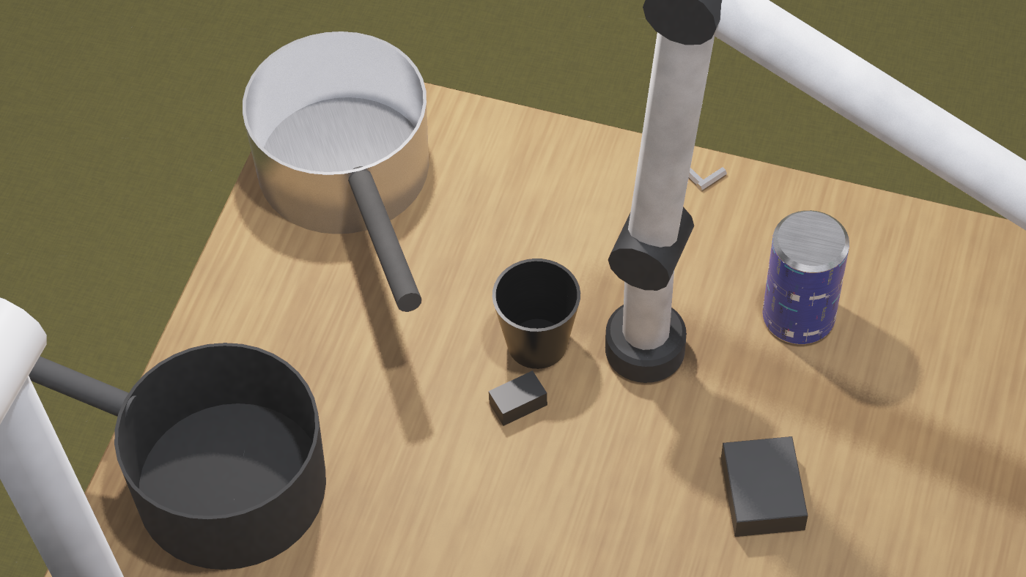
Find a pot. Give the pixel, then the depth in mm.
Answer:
[213, 450], 1873 mm

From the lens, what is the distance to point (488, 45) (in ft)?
9.712

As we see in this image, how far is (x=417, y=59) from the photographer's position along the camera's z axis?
9.673 ft

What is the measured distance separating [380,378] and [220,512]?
0.623 feet

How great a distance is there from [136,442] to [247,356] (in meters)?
0.120

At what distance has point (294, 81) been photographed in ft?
6.738

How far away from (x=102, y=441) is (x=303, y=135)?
707 mm

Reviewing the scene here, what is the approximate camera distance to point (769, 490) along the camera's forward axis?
181.4cm

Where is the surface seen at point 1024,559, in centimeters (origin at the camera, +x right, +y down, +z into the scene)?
(43.0, 22.8, 180.3)

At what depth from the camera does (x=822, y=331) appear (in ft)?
6.282

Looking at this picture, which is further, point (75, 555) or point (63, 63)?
point (63, 63)

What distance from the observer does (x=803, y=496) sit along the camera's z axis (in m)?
1.810

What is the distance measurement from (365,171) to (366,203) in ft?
0.140

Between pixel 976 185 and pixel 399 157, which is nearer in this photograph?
pixel 976 185

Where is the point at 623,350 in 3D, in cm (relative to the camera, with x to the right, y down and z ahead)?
(9.7, 5.5, 188.7)

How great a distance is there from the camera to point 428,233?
200.5 cm

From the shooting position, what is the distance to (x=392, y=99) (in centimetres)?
207.5

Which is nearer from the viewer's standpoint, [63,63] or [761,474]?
[761,474]

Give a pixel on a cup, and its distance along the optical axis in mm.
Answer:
(536, 310), 1936 mm
